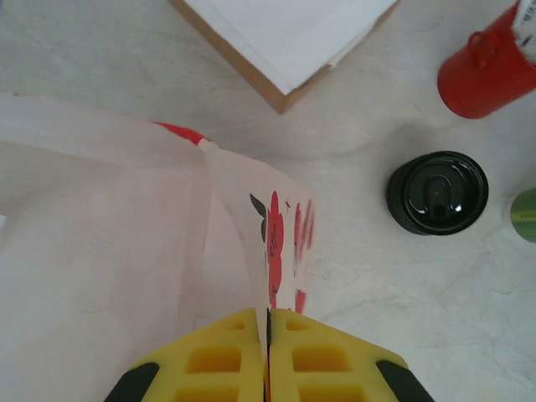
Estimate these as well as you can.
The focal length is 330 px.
**Question:** Give your best guess for how wide the lid is. Roughly is fine.
**Answer:** 8 cm

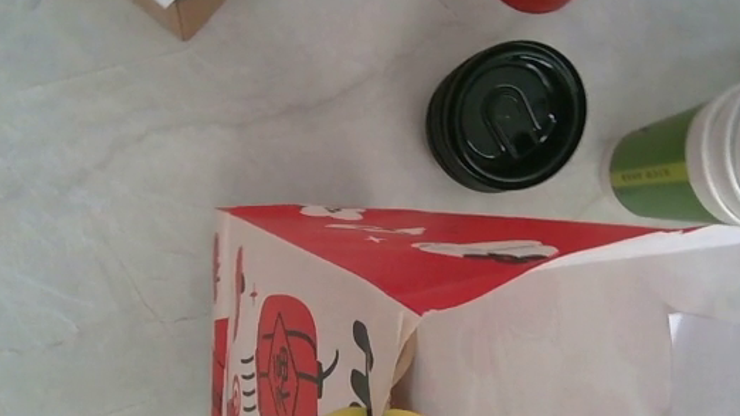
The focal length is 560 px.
**Question:** Give your best guess for how wide the black lid is. Roughly is fine.
**Answer:** 10 cm

